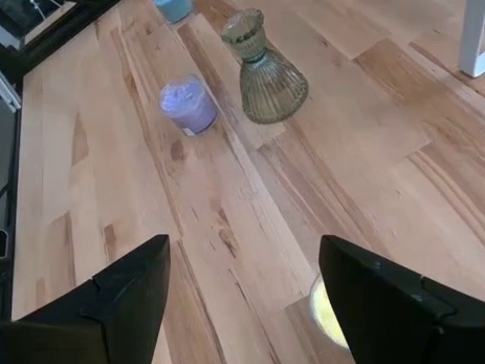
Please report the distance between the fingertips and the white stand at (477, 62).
0.259 metres.
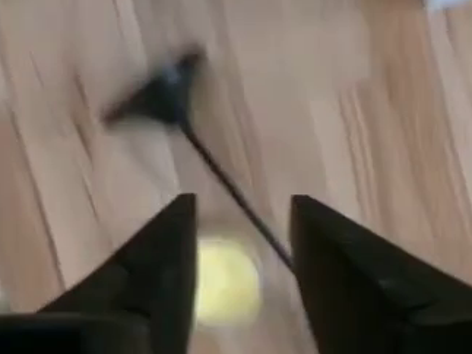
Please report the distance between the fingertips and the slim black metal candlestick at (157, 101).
0.193 metres.
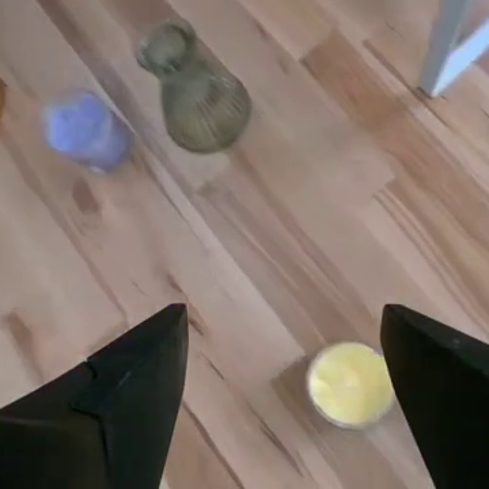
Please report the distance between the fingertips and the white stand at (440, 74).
0.246 metres.
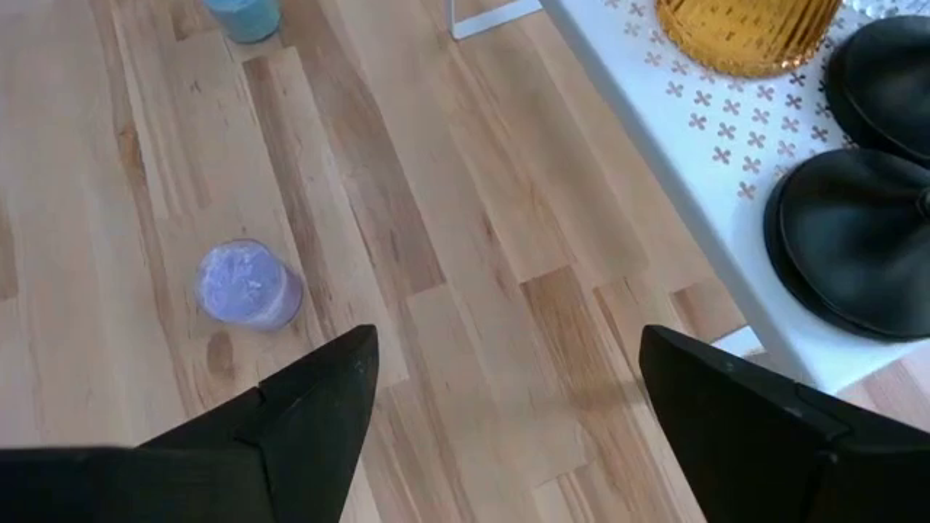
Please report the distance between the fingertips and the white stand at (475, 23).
0.348 metres.
